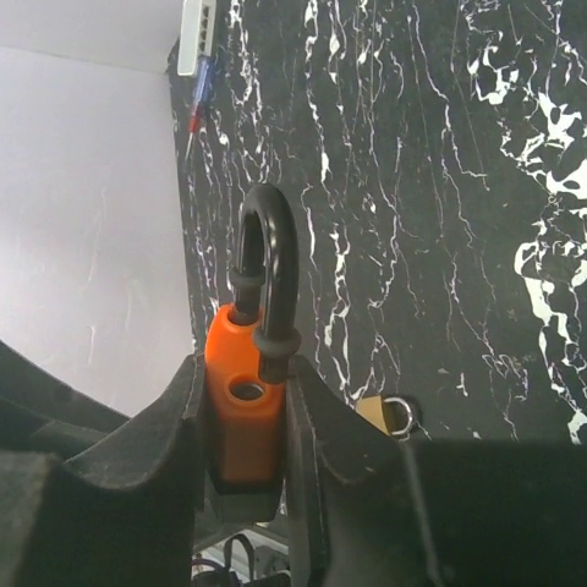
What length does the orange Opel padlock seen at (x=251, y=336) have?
7.1 cm

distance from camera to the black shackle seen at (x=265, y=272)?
11.8 cm

